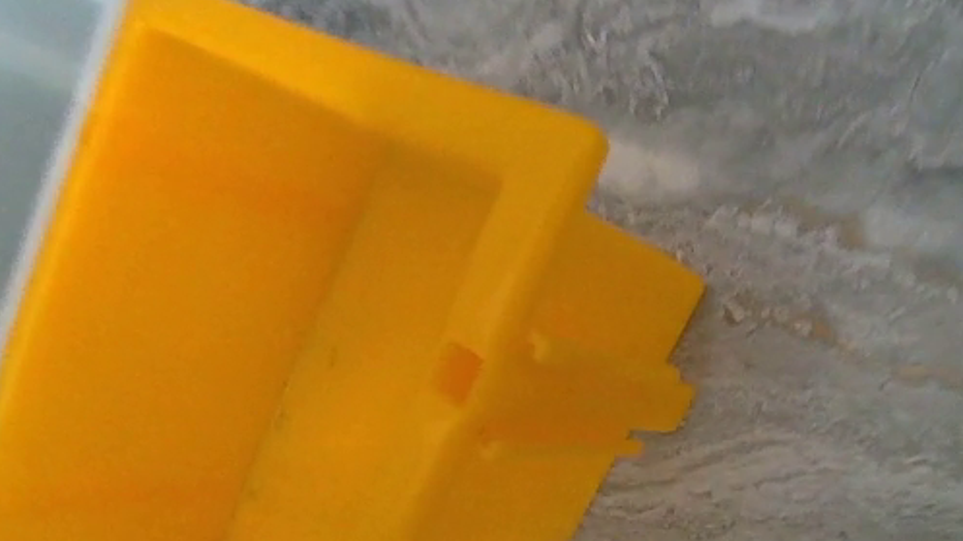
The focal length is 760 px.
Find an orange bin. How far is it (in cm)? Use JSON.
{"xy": [332, 367], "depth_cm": 21.7}
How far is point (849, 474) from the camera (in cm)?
13.7
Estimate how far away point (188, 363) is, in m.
0.197
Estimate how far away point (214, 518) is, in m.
0.230
